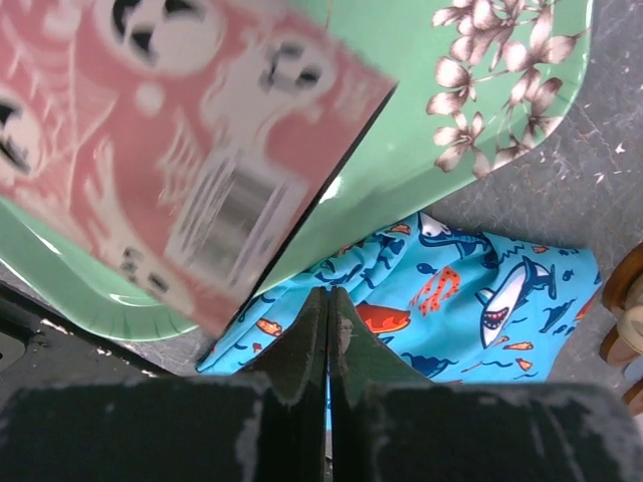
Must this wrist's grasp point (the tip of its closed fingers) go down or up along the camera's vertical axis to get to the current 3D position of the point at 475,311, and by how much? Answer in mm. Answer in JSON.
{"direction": "down", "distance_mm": 29}

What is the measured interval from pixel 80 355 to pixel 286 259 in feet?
0.43

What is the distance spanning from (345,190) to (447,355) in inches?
5.58

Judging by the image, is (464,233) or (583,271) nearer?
(464,233)

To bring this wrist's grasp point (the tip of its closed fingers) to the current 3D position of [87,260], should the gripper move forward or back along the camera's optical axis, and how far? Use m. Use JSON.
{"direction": "forward", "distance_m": 0.068}

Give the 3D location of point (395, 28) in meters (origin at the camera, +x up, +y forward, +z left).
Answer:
(0.101, 0.204, -0.035)

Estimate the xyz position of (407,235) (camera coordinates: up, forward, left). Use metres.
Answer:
(0.003, 0.248, -0.050)

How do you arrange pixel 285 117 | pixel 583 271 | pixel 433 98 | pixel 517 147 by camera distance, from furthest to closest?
pixel 583 271, pixel 517 147, pixel 433 98, pixel 285 117

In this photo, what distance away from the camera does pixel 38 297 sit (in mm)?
223

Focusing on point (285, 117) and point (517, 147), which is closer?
point (285, 117)

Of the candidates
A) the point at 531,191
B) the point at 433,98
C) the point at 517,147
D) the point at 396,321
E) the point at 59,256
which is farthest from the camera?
the point at 531,191

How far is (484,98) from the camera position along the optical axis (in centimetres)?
24.5

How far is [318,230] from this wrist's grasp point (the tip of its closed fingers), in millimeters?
109

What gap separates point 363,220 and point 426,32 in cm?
10.3

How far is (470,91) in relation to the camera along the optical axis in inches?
9.40

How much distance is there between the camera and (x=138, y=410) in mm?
33

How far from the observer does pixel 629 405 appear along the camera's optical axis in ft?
2.13

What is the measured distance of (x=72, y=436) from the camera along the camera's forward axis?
3.2 centimetres

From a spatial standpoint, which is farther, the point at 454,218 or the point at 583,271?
the point at 583,271

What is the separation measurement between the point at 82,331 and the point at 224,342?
0.08 meters

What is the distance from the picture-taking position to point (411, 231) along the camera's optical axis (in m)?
0.26

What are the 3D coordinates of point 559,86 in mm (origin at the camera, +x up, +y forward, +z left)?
(90, 249, -139)

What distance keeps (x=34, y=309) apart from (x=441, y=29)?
0.25 meters

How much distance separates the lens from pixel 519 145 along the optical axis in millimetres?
257

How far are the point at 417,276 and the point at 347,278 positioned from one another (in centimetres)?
5.8

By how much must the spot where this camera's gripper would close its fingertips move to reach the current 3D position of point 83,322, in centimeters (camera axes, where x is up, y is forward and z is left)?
(-2.2, 6.8, 12.0)

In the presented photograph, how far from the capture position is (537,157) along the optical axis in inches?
11.48
